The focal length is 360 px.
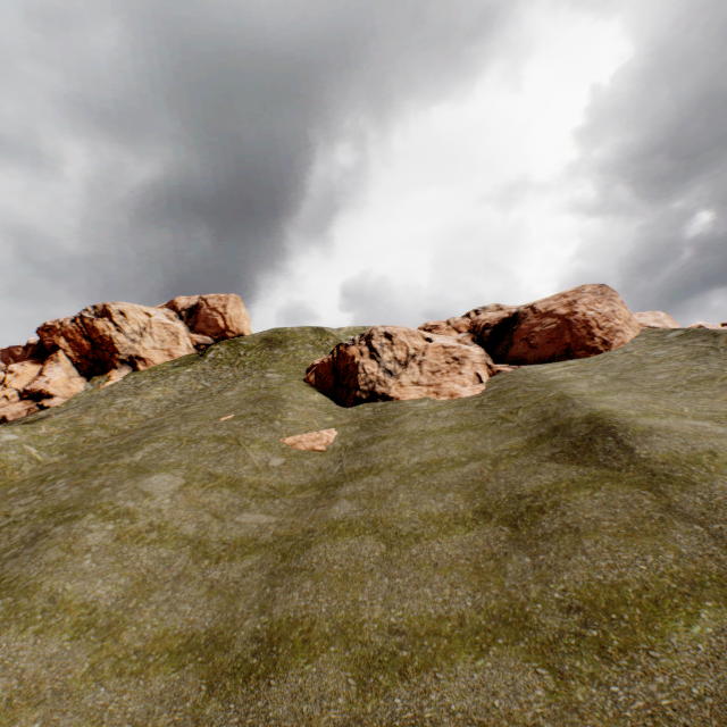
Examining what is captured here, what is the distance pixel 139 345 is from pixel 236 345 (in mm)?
14003

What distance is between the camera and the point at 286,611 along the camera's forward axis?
7855mm

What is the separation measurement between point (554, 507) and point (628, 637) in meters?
3.18

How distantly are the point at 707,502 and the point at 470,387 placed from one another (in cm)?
1415

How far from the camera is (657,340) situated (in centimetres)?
1981

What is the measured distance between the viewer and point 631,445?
364 inches

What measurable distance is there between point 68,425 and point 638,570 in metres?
33.5

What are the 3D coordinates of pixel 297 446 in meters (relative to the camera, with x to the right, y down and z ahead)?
(-3.36, 4.22, 18.38)

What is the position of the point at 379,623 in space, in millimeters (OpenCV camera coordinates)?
(317, 4996, 6996)

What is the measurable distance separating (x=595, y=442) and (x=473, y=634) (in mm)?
6428

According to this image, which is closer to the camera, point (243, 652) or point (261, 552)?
point (243, 652)

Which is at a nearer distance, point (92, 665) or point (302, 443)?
point (92, 665)

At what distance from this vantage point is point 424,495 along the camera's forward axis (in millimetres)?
10945

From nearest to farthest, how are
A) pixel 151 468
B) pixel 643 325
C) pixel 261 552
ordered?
pixel 261 552 → pixel 151 468 → pixel 643 325

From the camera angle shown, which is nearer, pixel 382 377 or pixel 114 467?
pixel 114 467

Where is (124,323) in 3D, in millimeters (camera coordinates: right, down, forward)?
(-32130, -5419, 48844)

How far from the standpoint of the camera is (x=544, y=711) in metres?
4.78

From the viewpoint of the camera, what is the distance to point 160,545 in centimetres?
1155

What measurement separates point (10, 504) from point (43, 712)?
13.2 meters

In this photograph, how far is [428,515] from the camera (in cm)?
997

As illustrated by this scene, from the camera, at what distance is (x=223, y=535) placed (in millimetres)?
11945

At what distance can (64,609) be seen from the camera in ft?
29.8

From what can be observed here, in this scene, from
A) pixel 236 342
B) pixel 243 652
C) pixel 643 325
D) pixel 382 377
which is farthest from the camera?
pixel 643 325
